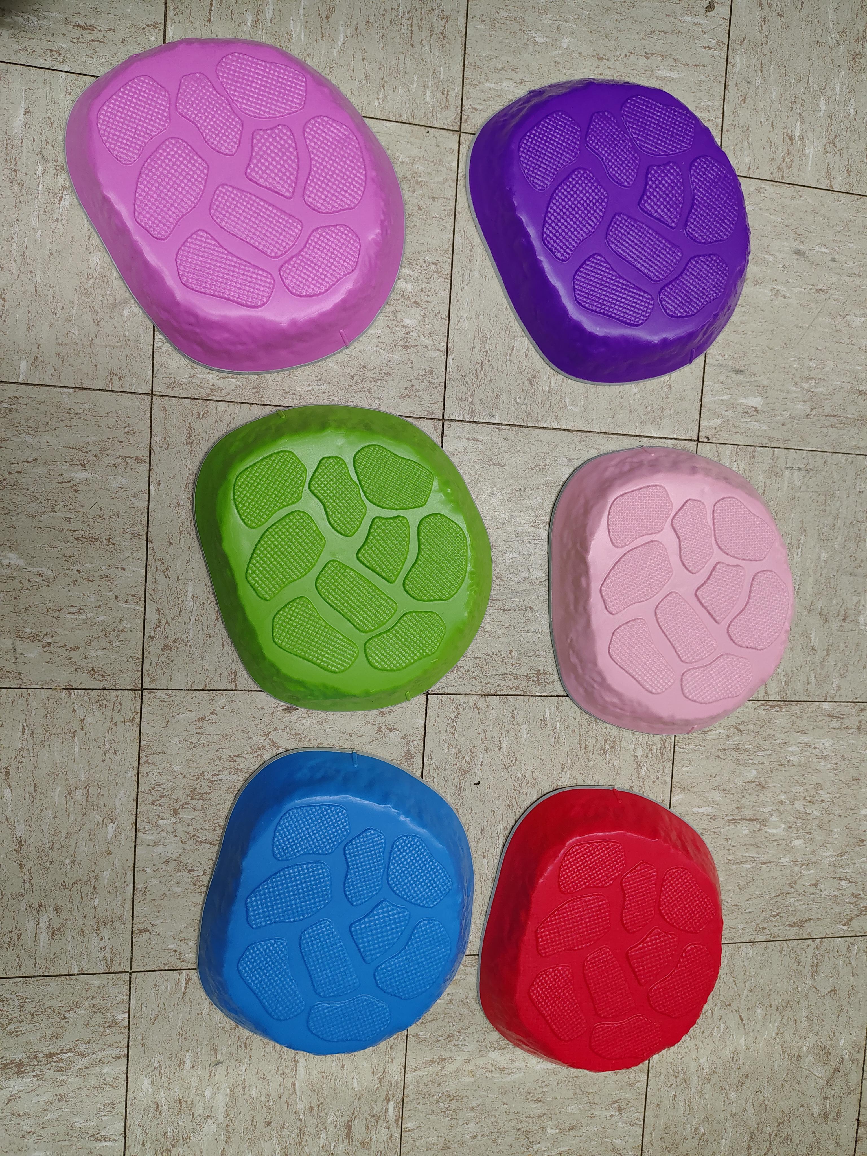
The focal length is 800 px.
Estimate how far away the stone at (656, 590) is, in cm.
91.7
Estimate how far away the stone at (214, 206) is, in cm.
79.5
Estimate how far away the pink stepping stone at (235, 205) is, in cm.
79.5
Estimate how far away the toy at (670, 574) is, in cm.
91.7
